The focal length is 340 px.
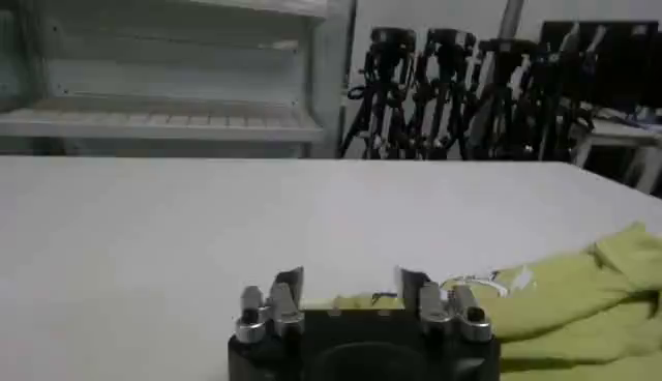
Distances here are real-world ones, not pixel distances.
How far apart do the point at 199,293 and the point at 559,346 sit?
11.69 inches

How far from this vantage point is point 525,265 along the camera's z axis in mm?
368

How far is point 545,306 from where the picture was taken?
0.306 meters

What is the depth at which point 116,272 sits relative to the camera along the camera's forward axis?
303mm

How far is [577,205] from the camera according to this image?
0.576 meters

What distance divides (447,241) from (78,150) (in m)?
1.365

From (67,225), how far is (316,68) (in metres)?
1.032

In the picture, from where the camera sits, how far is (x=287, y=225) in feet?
1.349

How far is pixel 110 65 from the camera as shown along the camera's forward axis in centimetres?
118.3

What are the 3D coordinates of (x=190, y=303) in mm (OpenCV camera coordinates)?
(-116, 89, 278)

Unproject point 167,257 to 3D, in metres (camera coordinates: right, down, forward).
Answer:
(-0.160, 0.060, 0.330)

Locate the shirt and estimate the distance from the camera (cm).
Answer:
(579,299), 32.4 cm

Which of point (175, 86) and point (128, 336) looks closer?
point (128, 336)

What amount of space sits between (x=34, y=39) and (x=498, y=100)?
1.673 metres

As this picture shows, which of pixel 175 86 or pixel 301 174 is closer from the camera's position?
pixel 301 174

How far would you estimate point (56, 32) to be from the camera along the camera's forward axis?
43.70 inches

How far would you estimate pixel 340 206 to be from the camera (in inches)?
18.65

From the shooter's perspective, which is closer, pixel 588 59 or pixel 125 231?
pixel 125 231
